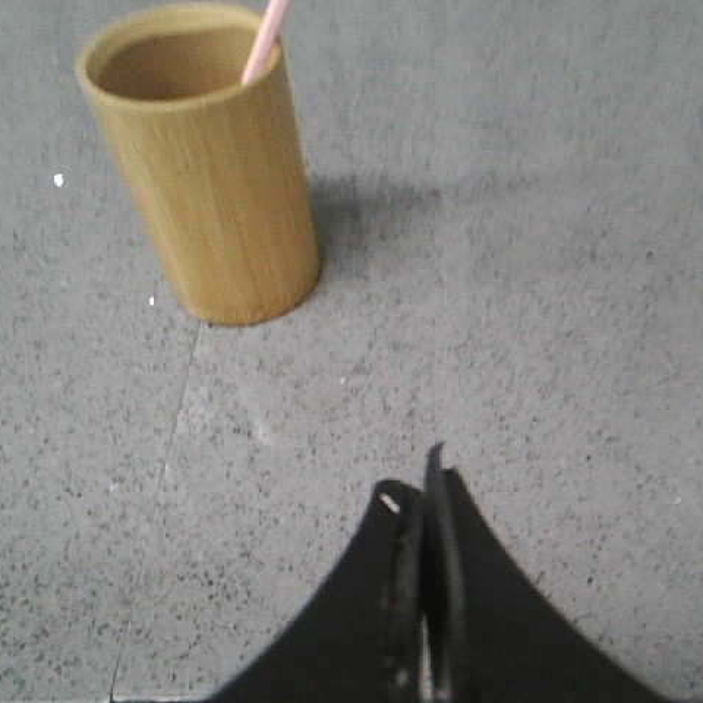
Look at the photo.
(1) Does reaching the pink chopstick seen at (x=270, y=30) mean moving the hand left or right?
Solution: The pink chopstick seen at (x=270, y=30)? left.
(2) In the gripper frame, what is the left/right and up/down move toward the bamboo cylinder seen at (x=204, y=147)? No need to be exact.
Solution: Move the gripper 8 cm to the left and 4 cm up.
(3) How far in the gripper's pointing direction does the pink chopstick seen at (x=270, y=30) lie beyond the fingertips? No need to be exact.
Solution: Approximately 21 cm.
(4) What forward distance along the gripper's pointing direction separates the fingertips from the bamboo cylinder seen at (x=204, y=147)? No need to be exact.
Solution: It's 19 cm.
